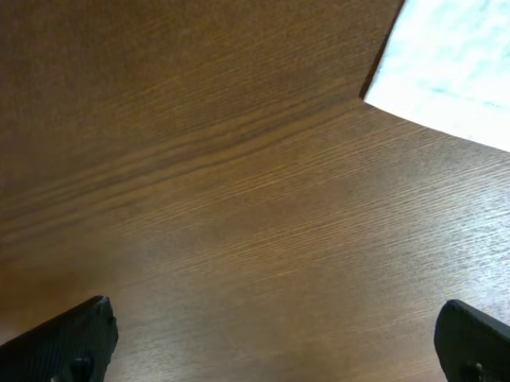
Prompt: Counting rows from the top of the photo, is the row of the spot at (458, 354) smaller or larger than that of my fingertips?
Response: larger

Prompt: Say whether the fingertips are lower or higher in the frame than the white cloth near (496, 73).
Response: lower

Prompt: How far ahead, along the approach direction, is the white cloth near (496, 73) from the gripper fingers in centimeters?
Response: 17.1cm

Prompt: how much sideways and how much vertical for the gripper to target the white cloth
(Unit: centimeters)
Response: 14.8cm to the right; 4.7cm up

